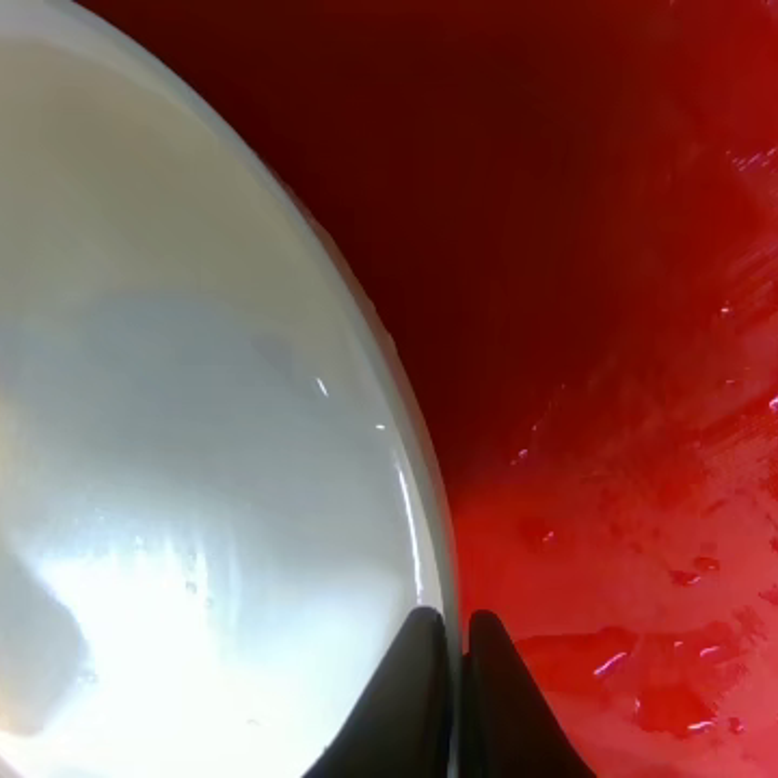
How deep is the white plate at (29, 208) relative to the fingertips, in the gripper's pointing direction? 0.053 metres.
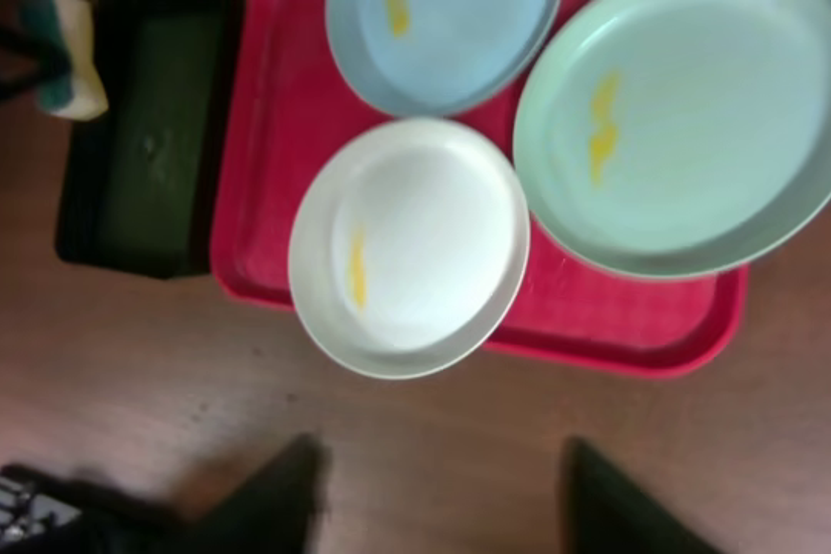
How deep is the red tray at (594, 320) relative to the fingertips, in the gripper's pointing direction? 0.209 metres.
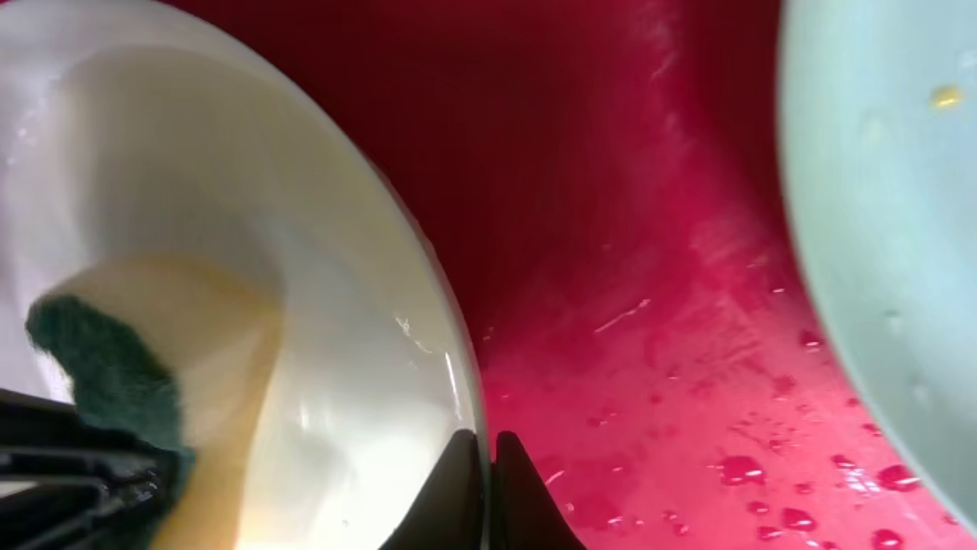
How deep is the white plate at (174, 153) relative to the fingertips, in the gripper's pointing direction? 0.047 metres.
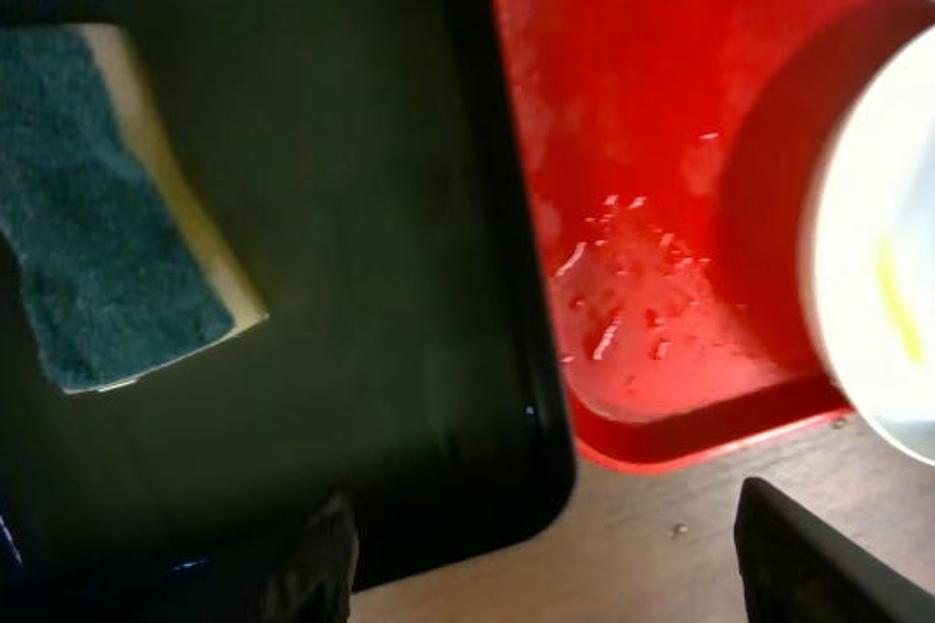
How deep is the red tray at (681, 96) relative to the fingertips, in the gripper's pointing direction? 0.150 metres.
